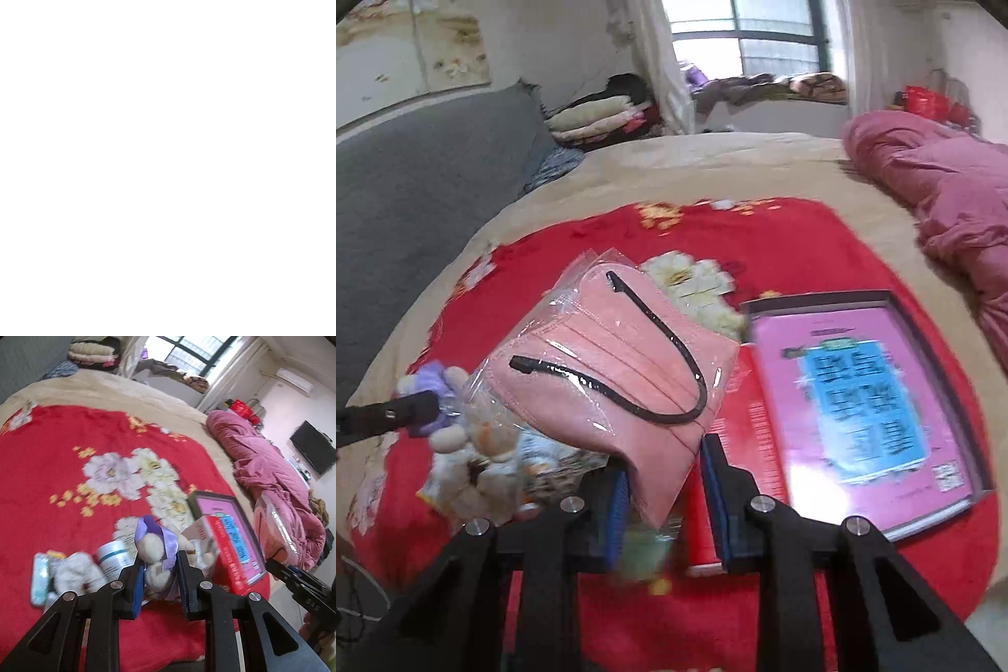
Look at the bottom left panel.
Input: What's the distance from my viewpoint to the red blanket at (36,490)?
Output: 23.7cm
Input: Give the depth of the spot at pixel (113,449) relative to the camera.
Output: 43.1cm
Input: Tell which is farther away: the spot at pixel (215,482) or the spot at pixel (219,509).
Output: The spot at pixel (215,482)
